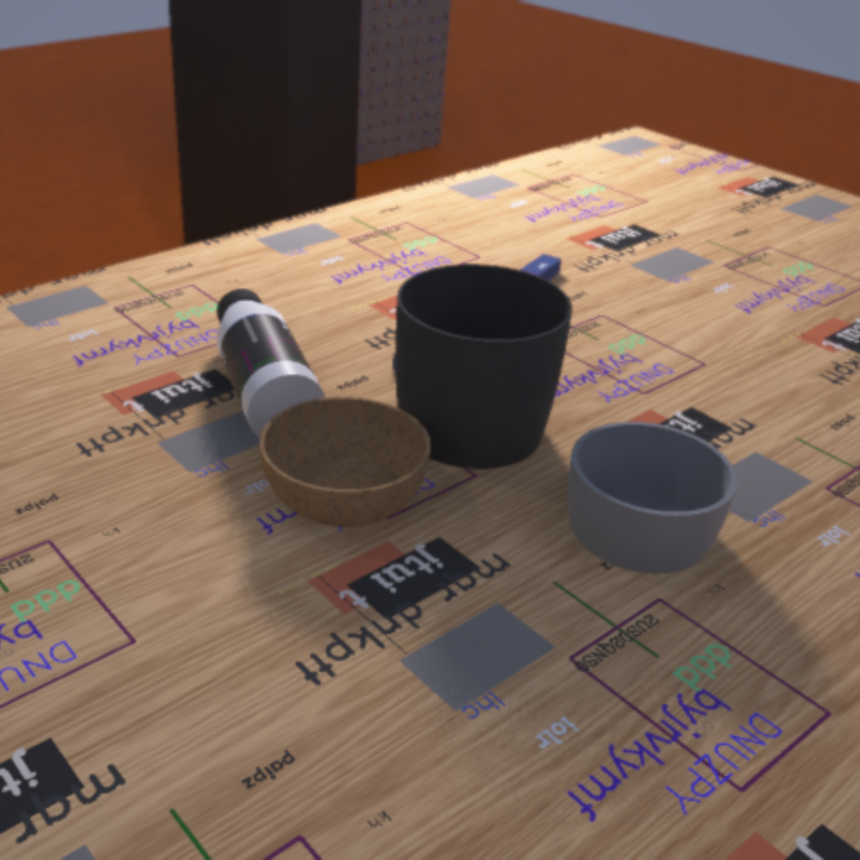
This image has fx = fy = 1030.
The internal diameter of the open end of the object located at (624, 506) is 2.8 inches.
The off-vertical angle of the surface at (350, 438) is 32°.
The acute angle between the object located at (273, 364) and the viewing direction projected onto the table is 23°.
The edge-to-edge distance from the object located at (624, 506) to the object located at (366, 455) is 2.7 inches.
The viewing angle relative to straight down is 57°.
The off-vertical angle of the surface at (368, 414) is 7°.
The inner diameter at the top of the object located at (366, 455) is 3.2 inches.
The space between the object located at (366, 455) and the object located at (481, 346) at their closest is 0.3 inches.
